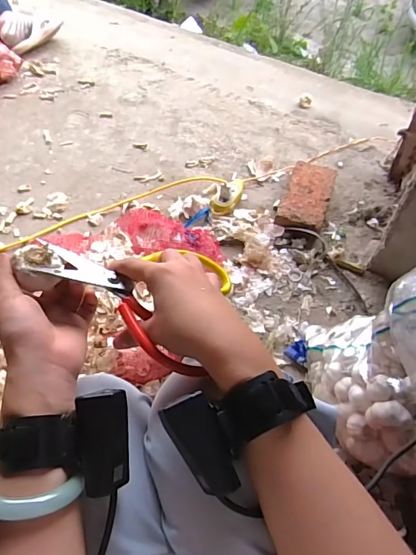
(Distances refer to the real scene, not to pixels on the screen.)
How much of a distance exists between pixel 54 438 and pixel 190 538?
0.124 metres

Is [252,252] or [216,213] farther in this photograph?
[216,213]

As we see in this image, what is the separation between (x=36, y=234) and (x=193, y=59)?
1.024m

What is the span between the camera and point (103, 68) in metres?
1.494

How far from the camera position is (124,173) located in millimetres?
1187

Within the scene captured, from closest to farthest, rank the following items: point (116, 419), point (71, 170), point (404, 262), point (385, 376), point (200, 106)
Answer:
point (116, 419) < point (385, 376) < point (404, 262) < point (71, 170) < point (200, 106)

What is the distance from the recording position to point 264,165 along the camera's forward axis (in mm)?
1184

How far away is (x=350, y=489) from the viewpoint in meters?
0.291

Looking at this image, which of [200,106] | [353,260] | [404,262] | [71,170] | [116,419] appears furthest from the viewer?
[200,106]

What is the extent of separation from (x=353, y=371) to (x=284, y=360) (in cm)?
18.5

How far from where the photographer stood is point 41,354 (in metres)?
0.321

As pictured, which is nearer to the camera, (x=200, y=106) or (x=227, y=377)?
(x=227, y=377)

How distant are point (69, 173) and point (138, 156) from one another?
20.0 centimetres

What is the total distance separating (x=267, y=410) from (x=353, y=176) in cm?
101.6

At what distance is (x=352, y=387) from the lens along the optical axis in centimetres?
69.0

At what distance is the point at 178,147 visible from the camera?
123.9 centimetres

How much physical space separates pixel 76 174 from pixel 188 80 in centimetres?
55.1

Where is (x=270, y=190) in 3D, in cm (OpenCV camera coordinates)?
(16.4, -23.0, 114.1)

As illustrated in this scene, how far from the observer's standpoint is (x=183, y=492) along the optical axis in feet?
1.059

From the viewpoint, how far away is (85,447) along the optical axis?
301mm

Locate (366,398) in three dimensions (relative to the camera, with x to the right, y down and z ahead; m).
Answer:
(0.236, 0.181, 0.652)

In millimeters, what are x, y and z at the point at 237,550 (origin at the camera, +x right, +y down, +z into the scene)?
(20, 189, 301)

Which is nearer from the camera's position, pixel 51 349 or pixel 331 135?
pixel 51 349
